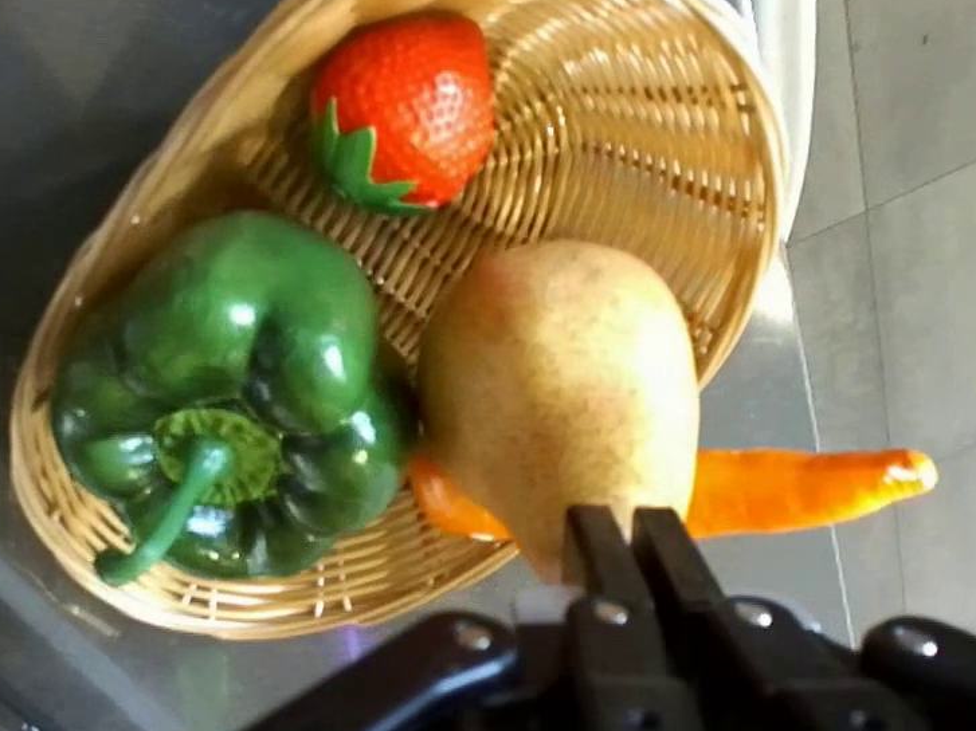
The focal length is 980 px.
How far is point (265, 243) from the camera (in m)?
0.210
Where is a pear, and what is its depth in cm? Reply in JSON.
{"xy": [564, 368], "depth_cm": 18.9}
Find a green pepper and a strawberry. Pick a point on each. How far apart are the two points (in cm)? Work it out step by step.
Green pepper: at (238, 380), depth ≈ 21.2 cm
Strawberry: at (411, 103), depth ≈ 22.0 cm
Difference across the image ≈ 7.3 cm
Depth difference = 22.0 - 21.2 = 0.8 cm
Total distance = √(difference across the image² + depth difference²) = √(7.3² + 0.8²) = 7.3 cm
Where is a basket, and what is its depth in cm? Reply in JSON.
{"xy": [653, 111], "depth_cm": 25.0}
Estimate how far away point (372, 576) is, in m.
0.316
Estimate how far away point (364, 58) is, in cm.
21.7
